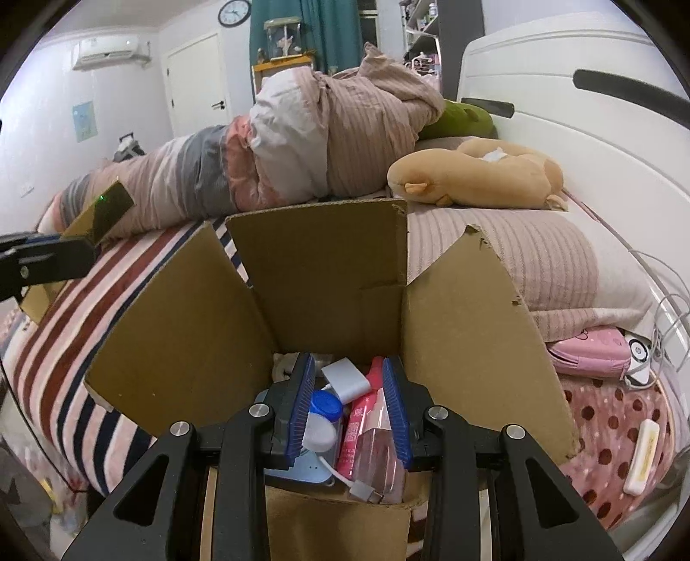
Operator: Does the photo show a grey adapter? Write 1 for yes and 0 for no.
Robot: 1
